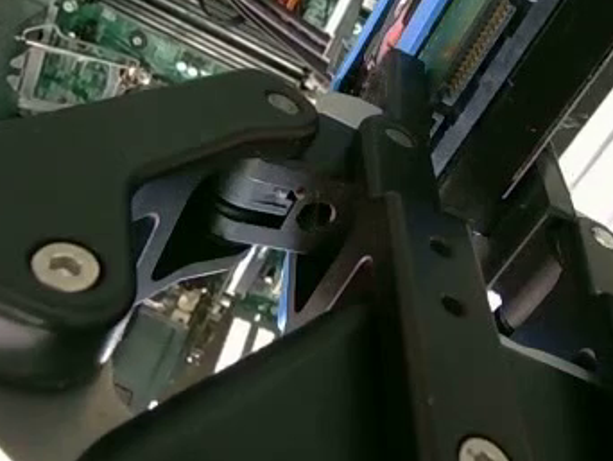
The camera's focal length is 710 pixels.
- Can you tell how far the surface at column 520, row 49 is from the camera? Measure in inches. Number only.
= 4.9
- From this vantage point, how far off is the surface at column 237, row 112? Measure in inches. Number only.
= 4.1
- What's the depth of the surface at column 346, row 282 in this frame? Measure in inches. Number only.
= 3.9
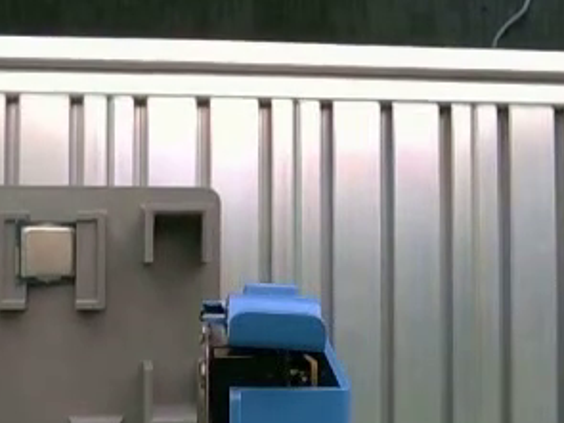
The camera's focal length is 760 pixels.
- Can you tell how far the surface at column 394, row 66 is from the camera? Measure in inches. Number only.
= 19.8
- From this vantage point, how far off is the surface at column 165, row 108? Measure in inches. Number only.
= 18.6
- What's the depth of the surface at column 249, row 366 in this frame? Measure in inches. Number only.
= 4.9
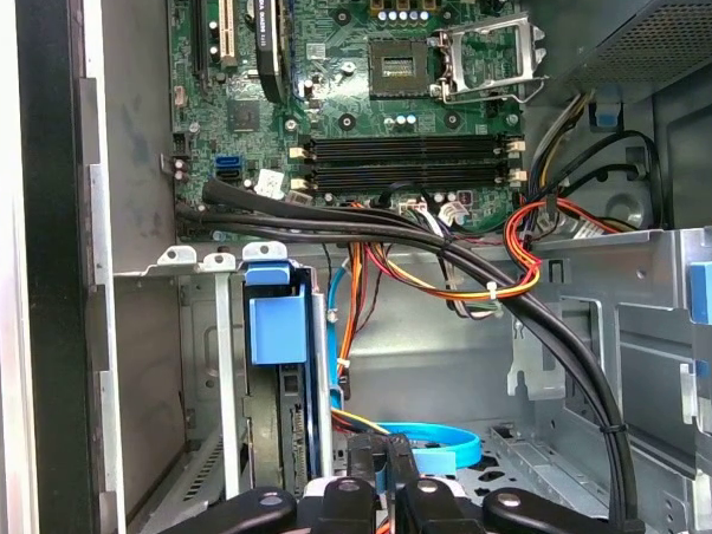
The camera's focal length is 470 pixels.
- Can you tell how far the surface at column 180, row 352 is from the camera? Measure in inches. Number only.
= 12.9
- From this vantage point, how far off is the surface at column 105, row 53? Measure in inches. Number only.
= 8.9
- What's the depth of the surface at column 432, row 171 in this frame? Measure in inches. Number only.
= 12.8
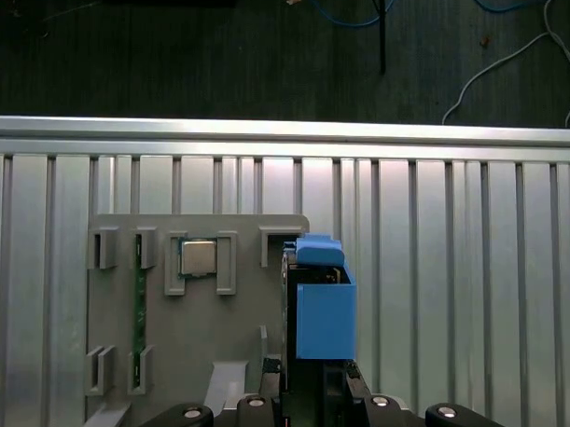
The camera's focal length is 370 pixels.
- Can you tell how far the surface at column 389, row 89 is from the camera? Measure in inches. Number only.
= 48.5
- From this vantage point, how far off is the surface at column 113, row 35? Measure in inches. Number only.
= 46.3
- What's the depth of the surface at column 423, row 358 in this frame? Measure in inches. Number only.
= 14.5
